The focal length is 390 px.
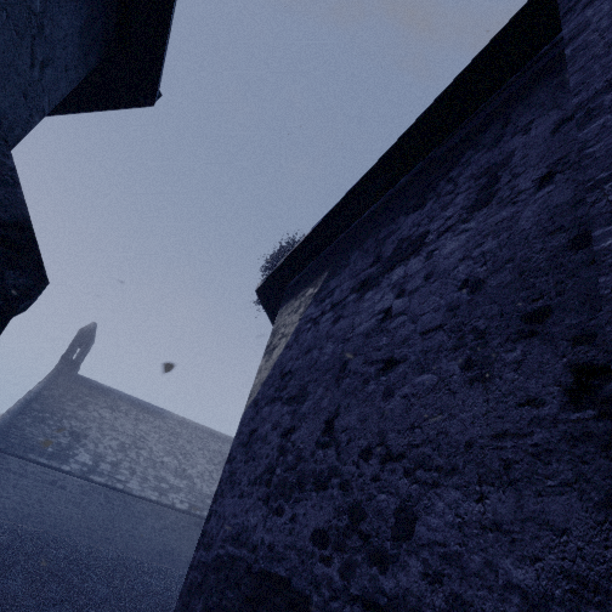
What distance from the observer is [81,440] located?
22.6 metres

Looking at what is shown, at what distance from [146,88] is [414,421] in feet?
17.4

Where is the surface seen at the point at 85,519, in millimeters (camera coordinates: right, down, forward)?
(-11870, 11486, 19881)

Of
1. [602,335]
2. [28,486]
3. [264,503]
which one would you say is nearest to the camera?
[602,335]

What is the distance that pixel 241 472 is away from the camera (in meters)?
5.53

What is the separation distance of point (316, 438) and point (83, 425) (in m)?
25.0

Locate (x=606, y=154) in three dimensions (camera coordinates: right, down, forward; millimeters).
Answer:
(1320, -662, 1812)

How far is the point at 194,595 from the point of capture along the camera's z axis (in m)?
4.88

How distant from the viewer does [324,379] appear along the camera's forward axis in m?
4.64

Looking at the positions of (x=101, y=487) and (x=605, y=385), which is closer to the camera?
(x=605, y=385)

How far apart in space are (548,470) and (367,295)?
9.50ft

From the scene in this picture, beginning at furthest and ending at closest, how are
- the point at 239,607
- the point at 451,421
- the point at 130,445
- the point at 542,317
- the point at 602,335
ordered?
1. the point at 130,445
2. the point at 239,607
3. the point at 451,421
4. the point at 542,317
5. the point at 602,335

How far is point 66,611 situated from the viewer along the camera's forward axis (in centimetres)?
808

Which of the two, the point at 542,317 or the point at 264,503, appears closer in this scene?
the point at 542,317

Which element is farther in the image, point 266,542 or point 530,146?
point 266,542

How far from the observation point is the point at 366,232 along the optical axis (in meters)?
5.79

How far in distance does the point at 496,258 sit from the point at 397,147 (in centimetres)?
229

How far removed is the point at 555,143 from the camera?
126 inches

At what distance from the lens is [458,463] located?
253 cm

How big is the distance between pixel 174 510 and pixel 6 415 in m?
10.9

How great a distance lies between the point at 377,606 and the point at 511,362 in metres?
1.83

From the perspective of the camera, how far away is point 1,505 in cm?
1843

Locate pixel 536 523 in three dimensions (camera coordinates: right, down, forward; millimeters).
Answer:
(1163, 1110, 1991)
